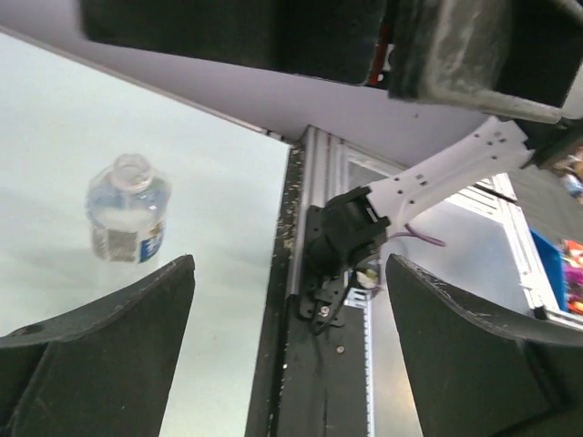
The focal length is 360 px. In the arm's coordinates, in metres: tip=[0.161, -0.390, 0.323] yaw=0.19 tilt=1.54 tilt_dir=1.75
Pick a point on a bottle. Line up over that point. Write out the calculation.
Bottle: pixel (128, 195)
Spot straight below the gripper: (187, 401)
Offset right in the image ≈ -0.093 m
Offset up in the image ≈ 0.120 m
Image right, in the arm's axes = (cos(yaw), sin(yaw)) = (cos(0.19), sin(0.19)) = (0.982, 0.189)
Image up, in the arm's axes = (-sin(yaw), cos(yaw)) = (-0.189, 0.982)
Move = offset right × image right + offset up × image up = -0.093 × (0.982, 0.189) + 0.120 × (-0.189, 0.982) = (-0.114, 0.100) m
Target = tip + move = (0.161, -0.390) + (-0.114, 0.100) = (0.047, -0.290) m
Distance to move = √((-0.114)² + 0.100²) = 0.152 m
Lined up before moving (within 0.02 m)? 0.152 ≥ 0.02, so no
